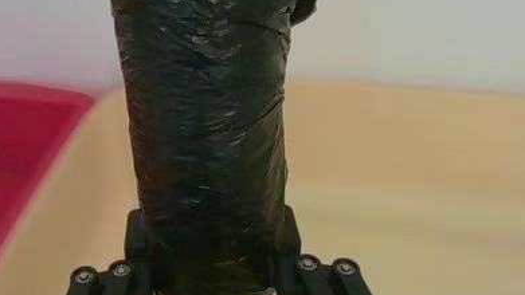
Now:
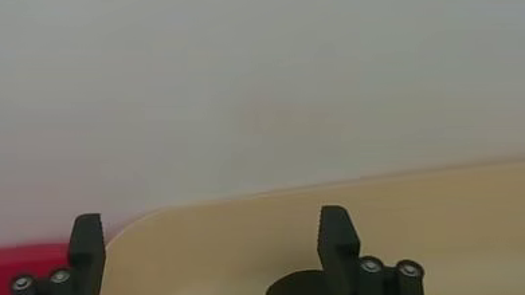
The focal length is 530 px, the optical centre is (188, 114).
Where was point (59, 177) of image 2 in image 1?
[67, 10]
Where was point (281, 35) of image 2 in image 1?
out of view
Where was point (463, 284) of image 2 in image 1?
[479, 224]
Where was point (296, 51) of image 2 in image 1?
out of view
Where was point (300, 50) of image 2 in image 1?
out of view
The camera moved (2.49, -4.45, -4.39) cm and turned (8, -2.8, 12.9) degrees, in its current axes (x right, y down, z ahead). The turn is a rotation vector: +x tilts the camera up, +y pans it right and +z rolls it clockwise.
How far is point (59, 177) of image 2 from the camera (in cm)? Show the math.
In image 1: (67, 10)
Lens distortion: small
With the camera's turn undone = (67, 10) rotated by (-8, 2.8, -12.9) degrees = (84, 111)
Shift in y = 111 - 177 = -66 px
Pixels from centre = 111 - 114 = -3 px
Depth = (focal length * move down - pixels from centre * move ahead) / shift = (530 * (-4.45) - (-3) * (-4.39)) / (-66) = (-2358.5 - 13.17) / (-66) = -2371.67 / (-66) = 35.9 cm
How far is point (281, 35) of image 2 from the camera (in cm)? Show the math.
In image 1: out of view, so can't triangulate
Depth by eye: about 29.0 cm
